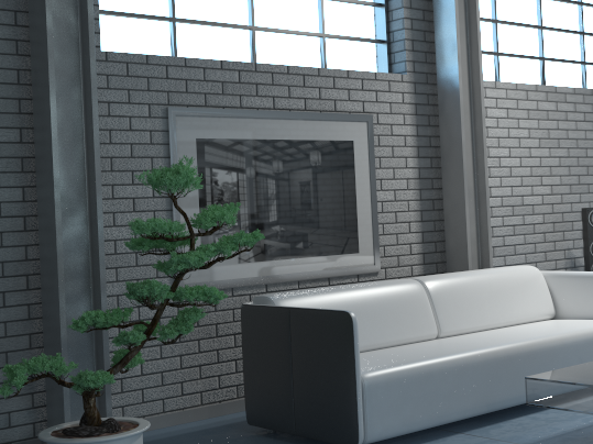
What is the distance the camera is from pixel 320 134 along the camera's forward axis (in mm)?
5974

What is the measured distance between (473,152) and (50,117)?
3.01m

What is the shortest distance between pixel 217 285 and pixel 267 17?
1.72 metres

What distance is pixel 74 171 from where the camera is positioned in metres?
4.79

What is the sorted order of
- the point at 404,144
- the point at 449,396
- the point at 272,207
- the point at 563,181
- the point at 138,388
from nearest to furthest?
the point at 449,396 < the point at 138,388 < the point at 272,207 < the point at 404,144 < the point at 563,181

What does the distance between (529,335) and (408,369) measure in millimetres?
1010

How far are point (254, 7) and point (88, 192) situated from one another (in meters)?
1.80

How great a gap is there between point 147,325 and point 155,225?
1.54 feet

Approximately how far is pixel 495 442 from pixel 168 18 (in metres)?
2.94

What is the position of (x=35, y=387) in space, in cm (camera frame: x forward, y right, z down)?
(488, -127, 81)

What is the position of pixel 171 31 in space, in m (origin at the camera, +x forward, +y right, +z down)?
(5.60, -0.71, -1.09)

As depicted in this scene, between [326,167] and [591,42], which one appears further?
[591,42]

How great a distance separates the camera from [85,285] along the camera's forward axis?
4810 millimetres

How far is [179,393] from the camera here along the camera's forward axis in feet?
17.6

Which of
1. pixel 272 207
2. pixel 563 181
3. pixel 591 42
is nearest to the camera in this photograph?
pixel 272 207

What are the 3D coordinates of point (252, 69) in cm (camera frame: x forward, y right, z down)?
(570, -25, -89)

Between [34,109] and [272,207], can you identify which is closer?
[34,109]

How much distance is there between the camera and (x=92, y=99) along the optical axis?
4.76m

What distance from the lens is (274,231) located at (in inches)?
226

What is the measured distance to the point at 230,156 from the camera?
5.57 metres

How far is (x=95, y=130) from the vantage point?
4766 mm

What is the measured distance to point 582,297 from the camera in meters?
5.90

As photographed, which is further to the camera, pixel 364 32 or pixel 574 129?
pixel 574 129
